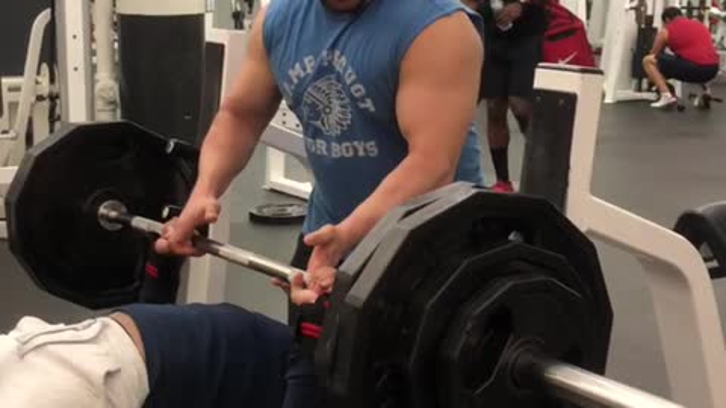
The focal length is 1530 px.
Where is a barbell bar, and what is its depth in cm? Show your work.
Pixel: (203, 244)
Edge pixels: (99, 210), (303, 272)
Span in the image = √((303 − 99)² + (272 − 210)²) = 213 px
True span ≈ 52.9 cm
Depth = focal length × true span ÷ span in the image = 1530 × 52.9 ÷ 213 = 380.0 cm
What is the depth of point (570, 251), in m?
2.88
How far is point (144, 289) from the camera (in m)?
4.33
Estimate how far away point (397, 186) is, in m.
3.37
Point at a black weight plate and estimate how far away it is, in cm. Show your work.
Pixel: (353, 272)
Edge pixels: (316, 377), (452, 183)
Span in the image = √((452 − 316)² + (377 − 183)²) = 237 px
True span ≈ 41.2 cm
Depth = focal length × true span ÷ span in the image = 1530 × 41.2 ÷ 237 = 266.0 cm
